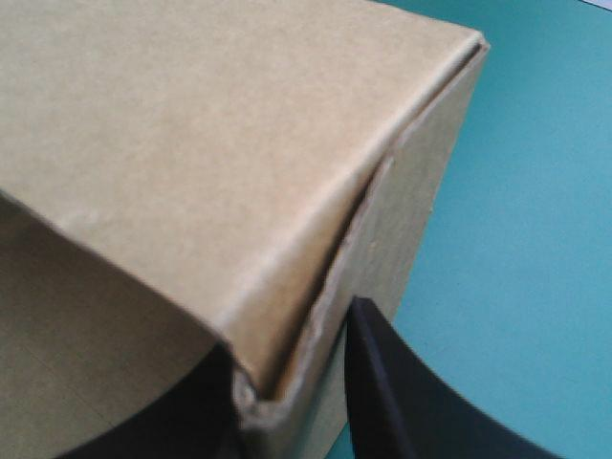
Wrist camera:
- distance between the spot at column 301, row 16 and the spot at column 251, row 333 (centimeters): 8.6
- farther target (the spot at column 481, row 91, the spot at column 26, row 186): spot at column 481, row 91
- deeper of the spot at column 594, row 401 and the spot at column 251, row 333: spot at column 594, row 401
